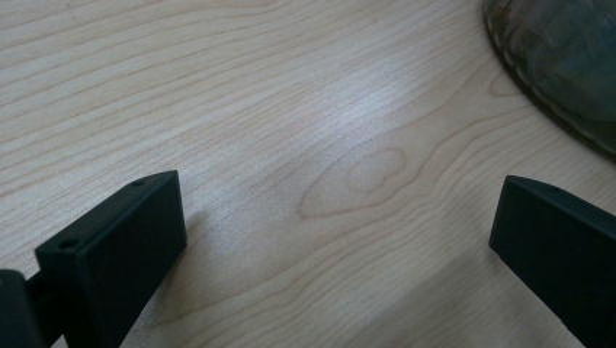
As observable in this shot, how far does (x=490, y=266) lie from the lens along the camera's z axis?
0.099 metres

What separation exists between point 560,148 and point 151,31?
0.565 feet

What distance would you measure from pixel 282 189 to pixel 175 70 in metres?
0.067

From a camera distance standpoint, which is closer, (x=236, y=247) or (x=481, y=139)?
(x=236, y=247)

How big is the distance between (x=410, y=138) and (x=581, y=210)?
59 mm

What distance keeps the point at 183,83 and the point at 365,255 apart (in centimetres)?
9.3

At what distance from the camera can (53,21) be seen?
5.15 inches

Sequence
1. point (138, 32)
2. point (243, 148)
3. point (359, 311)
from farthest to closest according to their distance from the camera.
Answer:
point (138, 32)
point (243, 148)
point (359, 311)

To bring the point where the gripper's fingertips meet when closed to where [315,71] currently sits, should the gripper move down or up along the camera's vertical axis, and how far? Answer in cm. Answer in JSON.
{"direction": "up", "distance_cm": 5.0}

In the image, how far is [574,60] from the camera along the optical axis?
4.52 inches

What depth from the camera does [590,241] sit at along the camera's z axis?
6.2cm

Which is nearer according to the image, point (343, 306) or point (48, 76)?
point (343, 306)

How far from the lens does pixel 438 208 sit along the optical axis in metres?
0.107

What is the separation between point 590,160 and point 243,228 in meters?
0.133

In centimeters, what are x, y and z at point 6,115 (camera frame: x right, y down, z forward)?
(-10.6, -2.1, 11.0)

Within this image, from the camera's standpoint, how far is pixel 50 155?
105 millimetres

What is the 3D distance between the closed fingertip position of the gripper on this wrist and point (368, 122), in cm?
3.1

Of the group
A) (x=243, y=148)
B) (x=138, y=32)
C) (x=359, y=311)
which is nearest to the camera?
(x=359, y=311)

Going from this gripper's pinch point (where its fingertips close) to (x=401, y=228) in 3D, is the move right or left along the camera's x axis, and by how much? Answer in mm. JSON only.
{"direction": "right", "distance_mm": 21}

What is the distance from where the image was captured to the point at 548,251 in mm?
71

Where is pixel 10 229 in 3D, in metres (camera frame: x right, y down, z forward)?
(-0.089, 0.017, 0.094)

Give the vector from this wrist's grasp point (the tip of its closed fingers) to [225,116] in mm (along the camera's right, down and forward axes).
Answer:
(-40, -29, 3)

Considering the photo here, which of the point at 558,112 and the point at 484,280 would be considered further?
the point at 558,112

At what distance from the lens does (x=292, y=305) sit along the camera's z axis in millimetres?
90

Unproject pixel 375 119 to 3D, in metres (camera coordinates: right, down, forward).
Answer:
(0.026, -0.021, 0.121)

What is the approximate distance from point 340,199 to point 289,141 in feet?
0.092

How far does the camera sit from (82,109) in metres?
0.113
